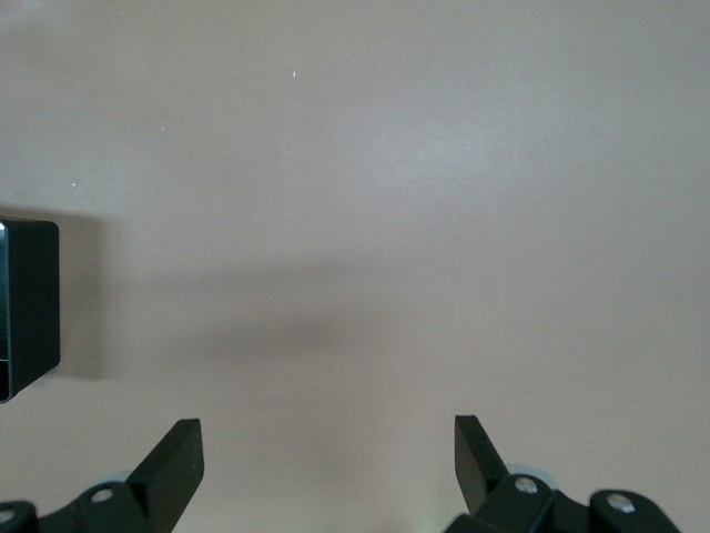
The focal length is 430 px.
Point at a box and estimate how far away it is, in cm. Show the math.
Location: (28, 307)
Edges: (30, 220), (30, 383)
Size in pixels = 383 − 220 = 163 px
Real size ≈ 22.3 cm
Distance = focal length × real size / size in pixels = 430 × 22.3 / 163 = 58.8 cm
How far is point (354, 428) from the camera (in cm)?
65.9
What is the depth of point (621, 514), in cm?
9.1
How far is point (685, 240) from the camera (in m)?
0.601
